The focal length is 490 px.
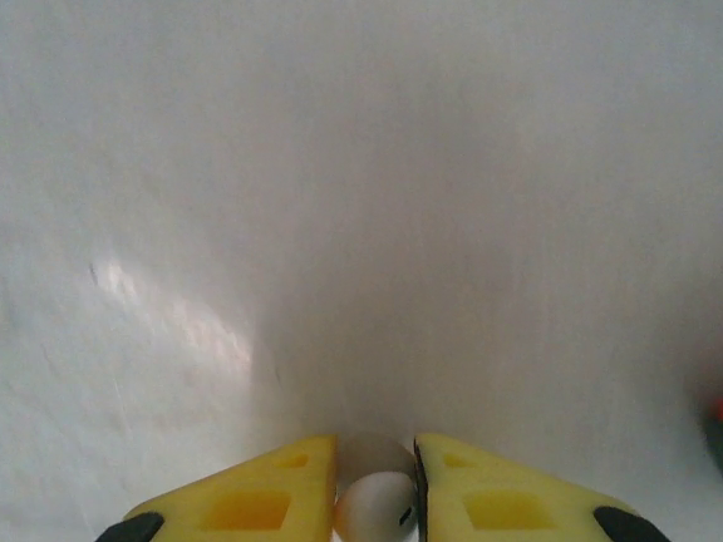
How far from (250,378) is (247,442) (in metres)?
0.014

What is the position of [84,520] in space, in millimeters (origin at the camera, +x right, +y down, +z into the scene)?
(-57, 52, 102)

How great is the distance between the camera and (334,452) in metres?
0.083

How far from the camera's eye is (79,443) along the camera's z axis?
96 millimetres

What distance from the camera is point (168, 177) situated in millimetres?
81

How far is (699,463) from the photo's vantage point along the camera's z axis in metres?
0.090

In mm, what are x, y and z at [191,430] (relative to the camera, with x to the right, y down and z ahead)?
(-33, 31, 94)

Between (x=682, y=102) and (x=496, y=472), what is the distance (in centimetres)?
6.2

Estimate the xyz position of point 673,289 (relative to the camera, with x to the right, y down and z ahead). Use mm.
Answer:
(52, 3, 81)

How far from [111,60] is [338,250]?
4.6 centimetres

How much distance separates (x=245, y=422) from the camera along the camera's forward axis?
93mm

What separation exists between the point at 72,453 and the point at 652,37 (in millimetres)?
125

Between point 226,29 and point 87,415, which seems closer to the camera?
point 226,29

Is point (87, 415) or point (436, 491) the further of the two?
point (87, 415)

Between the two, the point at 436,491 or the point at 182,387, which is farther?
the point at 182,387

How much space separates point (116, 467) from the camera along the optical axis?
0.320 ft

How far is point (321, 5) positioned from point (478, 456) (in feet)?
0.240

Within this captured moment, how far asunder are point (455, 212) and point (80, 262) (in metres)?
0.065

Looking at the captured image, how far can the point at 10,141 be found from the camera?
8.0 cm

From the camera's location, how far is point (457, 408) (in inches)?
3.53

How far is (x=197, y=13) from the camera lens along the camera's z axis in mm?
74
